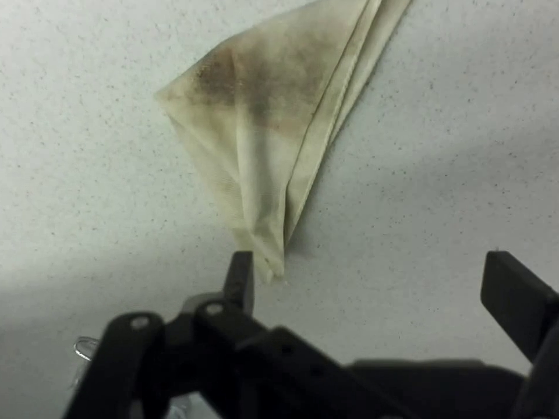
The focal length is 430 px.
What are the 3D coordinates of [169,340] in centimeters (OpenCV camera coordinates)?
(-2.8, 3.4, 11.1)

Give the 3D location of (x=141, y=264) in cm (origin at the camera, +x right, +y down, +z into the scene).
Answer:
(-13.6, 5.5, 42.4)

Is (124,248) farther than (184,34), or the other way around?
(124,248)

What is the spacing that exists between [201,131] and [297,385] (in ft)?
0.949

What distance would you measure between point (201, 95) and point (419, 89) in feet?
0.552

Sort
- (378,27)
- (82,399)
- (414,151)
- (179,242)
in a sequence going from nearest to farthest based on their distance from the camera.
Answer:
1. (82,399)
2. (378,27)
3. (414,151)
4. (179,242)

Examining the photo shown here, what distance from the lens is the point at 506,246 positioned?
40.3 centimetres

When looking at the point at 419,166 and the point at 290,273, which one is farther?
the point at 290,273

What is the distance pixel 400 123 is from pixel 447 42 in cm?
6.7

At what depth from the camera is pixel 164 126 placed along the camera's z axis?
0.352 metres

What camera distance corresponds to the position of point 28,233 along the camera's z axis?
0.411m

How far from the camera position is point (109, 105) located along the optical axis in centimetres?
34.5

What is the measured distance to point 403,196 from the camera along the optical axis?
14.81 inches

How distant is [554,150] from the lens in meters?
0.354

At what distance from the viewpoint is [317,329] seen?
0.464 meters

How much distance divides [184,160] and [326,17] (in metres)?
0.162

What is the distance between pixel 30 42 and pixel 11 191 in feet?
0.453

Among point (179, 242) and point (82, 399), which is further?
point (179, 242)

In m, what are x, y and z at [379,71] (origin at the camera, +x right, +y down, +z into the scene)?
(0.076, -0.105, 0.324)

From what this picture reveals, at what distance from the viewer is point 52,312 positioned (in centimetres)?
46.2

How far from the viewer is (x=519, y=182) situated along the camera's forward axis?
0.369 m

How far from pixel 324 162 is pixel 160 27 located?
0.163 meters

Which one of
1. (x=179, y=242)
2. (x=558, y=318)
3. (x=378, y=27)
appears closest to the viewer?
(x=558, y=318)
